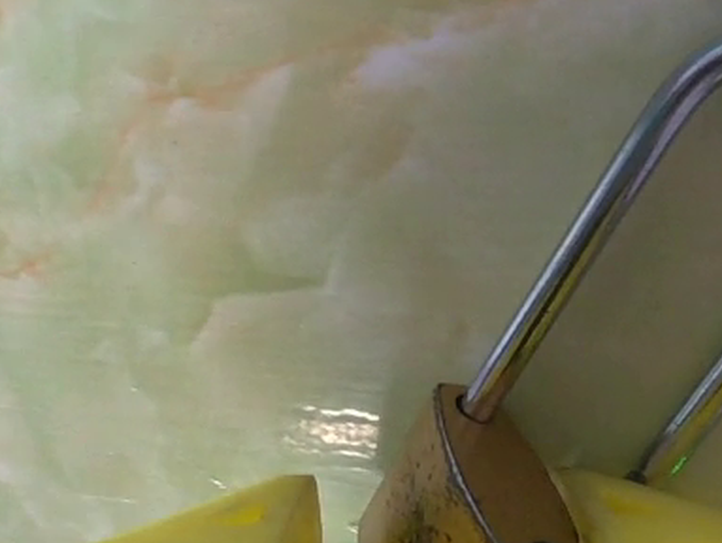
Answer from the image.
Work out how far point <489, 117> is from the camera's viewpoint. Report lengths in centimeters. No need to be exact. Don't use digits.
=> eight centimetres
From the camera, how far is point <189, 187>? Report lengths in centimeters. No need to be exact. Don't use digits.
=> eleven centimetres
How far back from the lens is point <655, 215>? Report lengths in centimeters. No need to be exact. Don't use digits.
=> eight centimetres
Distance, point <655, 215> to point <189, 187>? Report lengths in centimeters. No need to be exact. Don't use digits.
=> six centimetres
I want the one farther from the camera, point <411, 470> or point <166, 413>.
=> point <166, 413>
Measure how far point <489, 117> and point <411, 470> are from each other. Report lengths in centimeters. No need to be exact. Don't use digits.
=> four centimetres
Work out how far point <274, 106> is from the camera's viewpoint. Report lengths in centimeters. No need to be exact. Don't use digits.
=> ten centimetres
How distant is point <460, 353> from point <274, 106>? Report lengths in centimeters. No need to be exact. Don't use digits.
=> four centimetres
